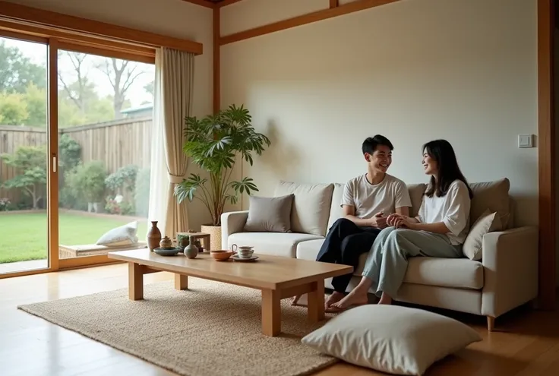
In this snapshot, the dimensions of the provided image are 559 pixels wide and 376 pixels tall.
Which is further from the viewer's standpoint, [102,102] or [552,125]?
[102,102]

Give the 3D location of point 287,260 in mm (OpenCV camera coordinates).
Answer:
(52, 472, 3492)

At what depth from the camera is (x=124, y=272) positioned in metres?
4.94

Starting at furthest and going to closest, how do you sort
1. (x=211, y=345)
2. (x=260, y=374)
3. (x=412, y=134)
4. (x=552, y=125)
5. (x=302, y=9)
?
(x=302, y=9), (x=412, y=134), (x=552, y=125), (x=211, y=345), (x=260, y=374)

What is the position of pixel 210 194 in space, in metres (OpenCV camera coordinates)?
(-0.78, 0.08, 6.05)

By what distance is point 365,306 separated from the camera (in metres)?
2.74

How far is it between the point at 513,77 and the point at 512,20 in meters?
0.41

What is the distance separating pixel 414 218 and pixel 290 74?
2253 millimetres

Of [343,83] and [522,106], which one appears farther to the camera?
[343,83]

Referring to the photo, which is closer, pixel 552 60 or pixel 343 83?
pixel 552 60

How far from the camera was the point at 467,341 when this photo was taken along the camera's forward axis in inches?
103

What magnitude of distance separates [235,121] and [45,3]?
2.05 metres

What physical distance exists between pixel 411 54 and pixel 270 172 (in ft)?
6.27

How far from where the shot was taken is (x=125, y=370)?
243cm

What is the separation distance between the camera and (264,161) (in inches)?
221

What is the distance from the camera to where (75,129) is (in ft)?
16.9

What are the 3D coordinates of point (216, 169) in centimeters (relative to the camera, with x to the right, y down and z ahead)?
(-64, -19, 541)

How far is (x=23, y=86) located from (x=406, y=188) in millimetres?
3464

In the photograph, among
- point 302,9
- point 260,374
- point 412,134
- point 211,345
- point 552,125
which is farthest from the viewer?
point 302,9

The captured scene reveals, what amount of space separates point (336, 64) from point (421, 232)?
2.12m

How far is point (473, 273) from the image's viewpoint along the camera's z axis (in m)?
3.05

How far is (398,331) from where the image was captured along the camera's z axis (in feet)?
7.82

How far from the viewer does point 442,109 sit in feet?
13.8
